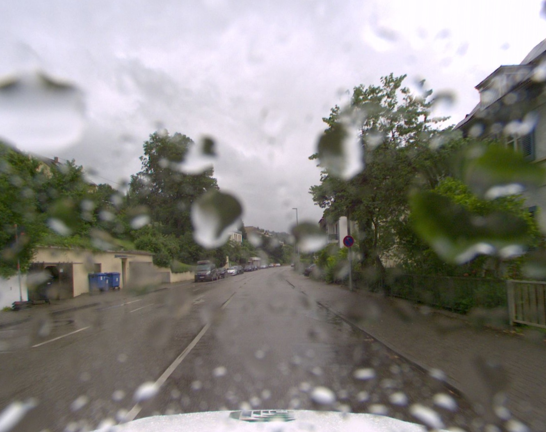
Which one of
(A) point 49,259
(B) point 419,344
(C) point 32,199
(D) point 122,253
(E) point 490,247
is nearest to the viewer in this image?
(B) point 419,344

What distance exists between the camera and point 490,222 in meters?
9.41

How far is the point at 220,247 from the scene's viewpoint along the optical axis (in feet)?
230

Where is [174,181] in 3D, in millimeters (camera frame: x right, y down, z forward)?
(-14750, -4864, 59539)

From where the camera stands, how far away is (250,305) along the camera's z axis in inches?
583

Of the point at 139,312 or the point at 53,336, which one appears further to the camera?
the point at 139,312

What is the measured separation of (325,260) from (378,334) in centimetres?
2411

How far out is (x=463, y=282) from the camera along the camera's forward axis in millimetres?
10398

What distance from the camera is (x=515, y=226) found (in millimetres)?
9399

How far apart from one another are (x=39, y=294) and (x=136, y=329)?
1114 centimetres

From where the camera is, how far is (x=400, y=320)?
382 inches

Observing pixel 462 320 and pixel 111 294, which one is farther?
pixel 111 294

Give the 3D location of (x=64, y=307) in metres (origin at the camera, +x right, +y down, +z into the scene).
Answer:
(-9.07, 3.94, 16.56)

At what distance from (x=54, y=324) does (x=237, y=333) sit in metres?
6.67

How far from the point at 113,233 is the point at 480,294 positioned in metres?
56.4

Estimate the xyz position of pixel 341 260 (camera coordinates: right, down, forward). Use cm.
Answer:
(465, 314, 2747)

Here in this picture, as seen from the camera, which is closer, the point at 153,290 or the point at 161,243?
the point at 153,290

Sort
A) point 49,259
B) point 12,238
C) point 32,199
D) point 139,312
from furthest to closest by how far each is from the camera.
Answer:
point 49,259, point 32,199, point 12,238, point 139,312

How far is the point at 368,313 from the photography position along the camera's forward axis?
11379 millimetres

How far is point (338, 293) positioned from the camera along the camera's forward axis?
61.8 feet

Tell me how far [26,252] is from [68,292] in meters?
8.34

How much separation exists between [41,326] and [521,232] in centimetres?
1331

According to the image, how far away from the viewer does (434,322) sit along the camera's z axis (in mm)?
9065
